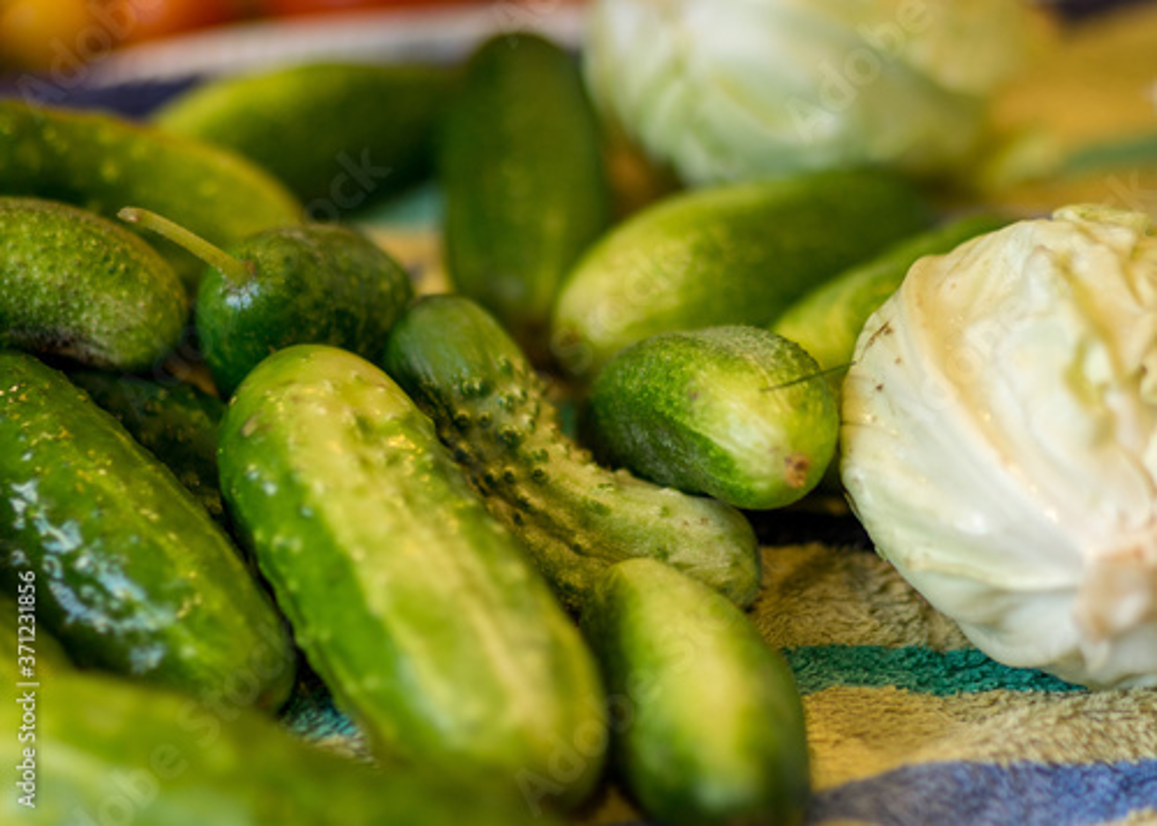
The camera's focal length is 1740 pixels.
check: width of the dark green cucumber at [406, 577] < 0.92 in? No
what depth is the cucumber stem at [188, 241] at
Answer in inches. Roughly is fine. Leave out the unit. 14
